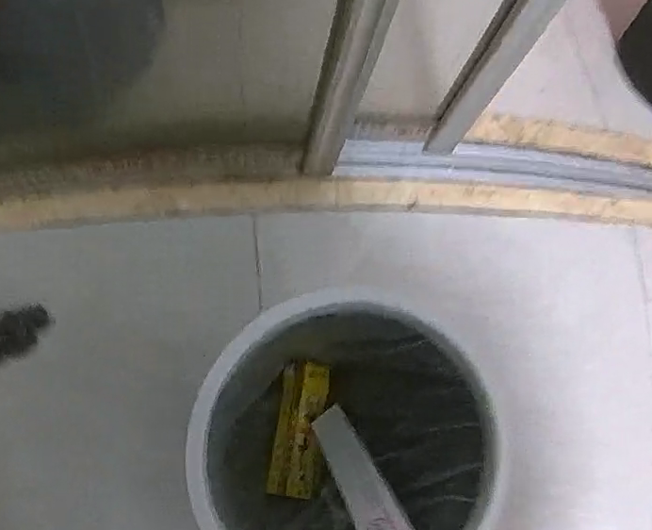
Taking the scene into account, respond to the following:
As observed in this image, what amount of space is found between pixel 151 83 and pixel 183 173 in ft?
0.562

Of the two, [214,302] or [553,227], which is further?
[553,227]

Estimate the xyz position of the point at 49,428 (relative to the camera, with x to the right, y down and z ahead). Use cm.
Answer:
(-33.6, 19.8, 62.3)

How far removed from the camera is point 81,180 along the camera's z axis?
718mm

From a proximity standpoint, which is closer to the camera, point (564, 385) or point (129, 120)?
point (129, 120)

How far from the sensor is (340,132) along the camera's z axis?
701mm

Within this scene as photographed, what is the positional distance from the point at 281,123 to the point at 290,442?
39.0 centimetres

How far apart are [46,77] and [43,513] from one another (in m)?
0.521

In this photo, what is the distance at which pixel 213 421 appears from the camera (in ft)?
1.428

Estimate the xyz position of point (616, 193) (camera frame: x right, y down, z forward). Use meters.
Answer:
(0.492, -0.136, 0.870)

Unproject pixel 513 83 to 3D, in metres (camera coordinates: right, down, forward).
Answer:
(0.321, -0.302, 0.885)

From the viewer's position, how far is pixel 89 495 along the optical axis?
0.611m

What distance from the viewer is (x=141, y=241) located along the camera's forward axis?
0.710 m

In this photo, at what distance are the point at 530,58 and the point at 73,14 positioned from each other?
0.745m

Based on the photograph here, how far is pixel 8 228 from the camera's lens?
683 millimetres

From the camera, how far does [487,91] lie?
67.1 centimetres

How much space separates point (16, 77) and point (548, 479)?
829 mm

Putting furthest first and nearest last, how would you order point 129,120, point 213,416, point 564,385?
1. point 564,385
2. point 129,120
3. point 213,416

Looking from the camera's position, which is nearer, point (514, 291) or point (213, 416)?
point (213, 416)

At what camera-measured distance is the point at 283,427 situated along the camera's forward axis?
583mm

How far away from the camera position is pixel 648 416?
78.5cm

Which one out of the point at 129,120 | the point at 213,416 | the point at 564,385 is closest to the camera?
the point at 213,416

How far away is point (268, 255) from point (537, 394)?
416 mm
